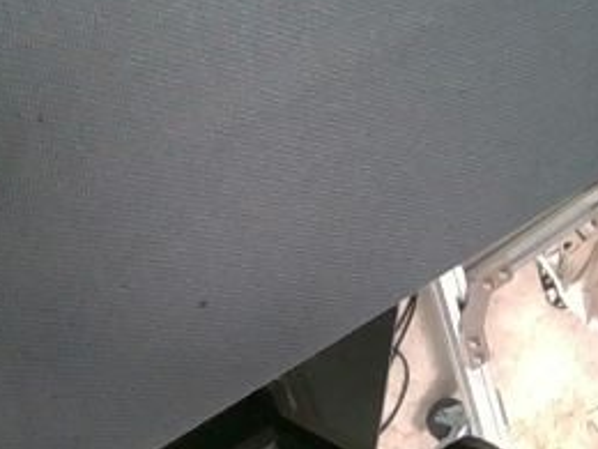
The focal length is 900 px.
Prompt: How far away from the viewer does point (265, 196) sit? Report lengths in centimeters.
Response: 19.0 cm

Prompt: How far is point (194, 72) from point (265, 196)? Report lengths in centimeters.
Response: 3.1 cm

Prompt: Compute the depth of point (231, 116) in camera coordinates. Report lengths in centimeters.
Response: 18.1 cm

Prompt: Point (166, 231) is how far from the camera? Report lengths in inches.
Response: 7.1 in

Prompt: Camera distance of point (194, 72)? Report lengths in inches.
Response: 6.9 in

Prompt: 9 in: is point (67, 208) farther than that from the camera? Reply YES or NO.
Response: NO

